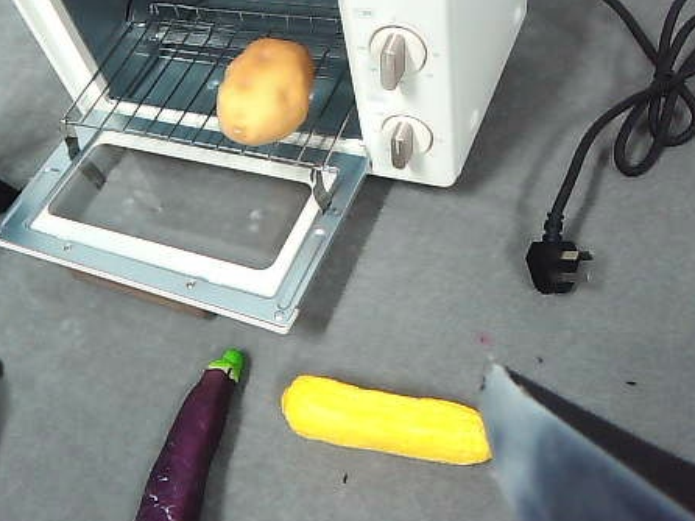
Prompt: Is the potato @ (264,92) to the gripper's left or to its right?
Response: Right

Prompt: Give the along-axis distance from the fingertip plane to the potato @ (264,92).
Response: 37 centimeters

